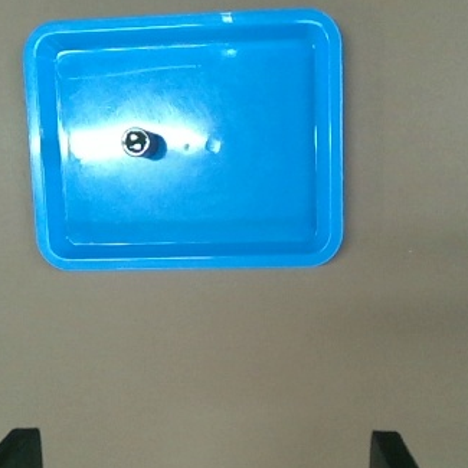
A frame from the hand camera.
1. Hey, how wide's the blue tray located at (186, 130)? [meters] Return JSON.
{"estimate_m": 0.332}
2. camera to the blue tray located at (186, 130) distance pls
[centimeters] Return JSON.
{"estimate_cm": 61.3}
